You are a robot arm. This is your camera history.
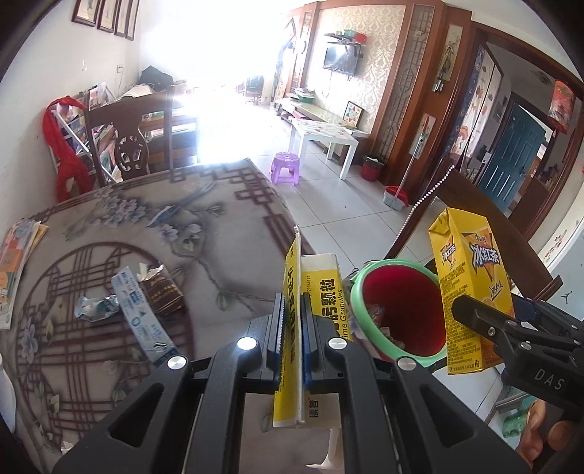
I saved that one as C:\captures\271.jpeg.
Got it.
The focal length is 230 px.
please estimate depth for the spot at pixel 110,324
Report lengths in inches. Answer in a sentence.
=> The spot at pixel 110,324 sits about 9.6 inches away.
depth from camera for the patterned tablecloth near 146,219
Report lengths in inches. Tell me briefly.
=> 15.9 inches.
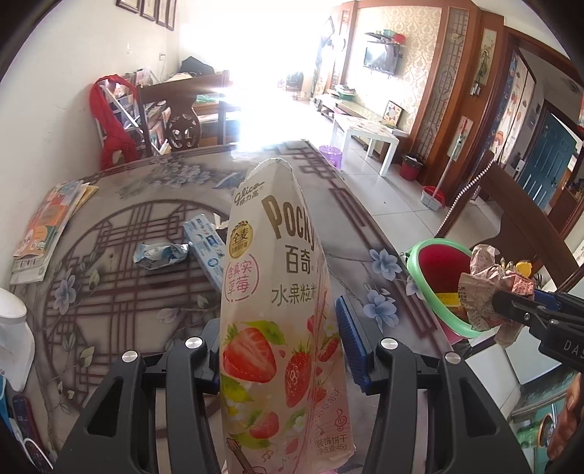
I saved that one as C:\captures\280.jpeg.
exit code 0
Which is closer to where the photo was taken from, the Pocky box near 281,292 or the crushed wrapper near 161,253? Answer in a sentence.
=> It's the Pocky box.
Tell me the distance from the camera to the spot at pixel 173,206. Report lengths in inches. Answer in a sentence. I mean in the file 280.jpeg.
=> The depth is 15.6 inches.
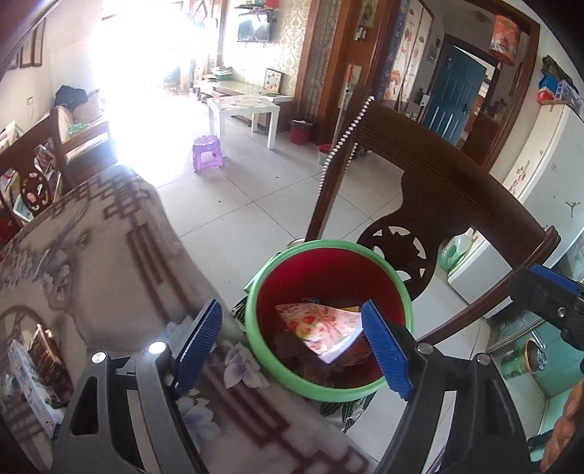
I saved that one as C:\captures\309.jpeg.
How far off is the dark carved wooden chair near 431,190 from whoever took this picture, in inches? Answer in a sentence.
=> It's about 11.6 inches away.
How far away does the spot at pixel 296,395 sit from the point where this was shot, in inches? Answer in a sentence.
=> I'd say 8.2 inches.
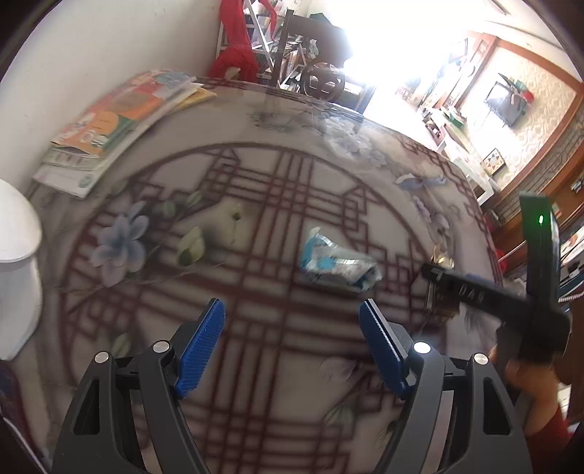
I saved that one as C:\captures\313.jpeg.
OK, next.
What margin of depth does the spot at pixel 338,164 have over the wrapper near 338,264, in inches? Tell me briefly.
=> Looks like 5.2 inches.
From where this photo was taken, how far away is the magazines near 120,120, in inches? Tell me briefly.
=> Approximately 8.6 inches.
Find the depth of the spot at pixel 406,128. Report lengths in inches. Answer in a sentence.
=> I'd estimate 95.9 inches.
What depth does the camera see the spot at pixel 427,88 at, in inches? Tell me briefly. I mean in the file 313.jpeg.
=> Looks like 120.8 inches.
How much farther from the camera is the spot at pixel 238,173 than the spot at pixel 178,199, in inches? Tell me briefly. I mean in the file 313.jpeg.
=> Looks like 1.5 inches.
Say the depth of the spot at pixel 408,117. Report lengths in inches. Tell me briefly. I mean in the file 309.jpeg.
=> Maybe 98.3 inches.
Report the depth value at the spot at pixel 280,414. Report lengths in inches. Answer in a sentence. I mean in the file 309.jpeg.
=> It's roughly 7.1 inches from the lens.
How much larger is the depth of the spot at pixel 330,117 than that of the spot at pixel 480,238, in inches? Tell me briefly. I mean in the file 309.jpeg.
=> Close to 32.8 inches.
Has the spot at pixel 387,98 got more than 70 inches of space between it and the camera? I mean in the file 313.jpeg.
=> Yep
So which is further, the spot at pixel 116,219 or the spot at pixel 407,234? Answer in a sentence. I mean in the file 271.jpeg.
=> The spot at pixel 407,234 is more distant.
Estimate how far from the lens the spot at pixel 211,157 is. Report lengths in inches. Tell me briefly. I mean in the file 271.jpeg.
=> 84.2 inches.
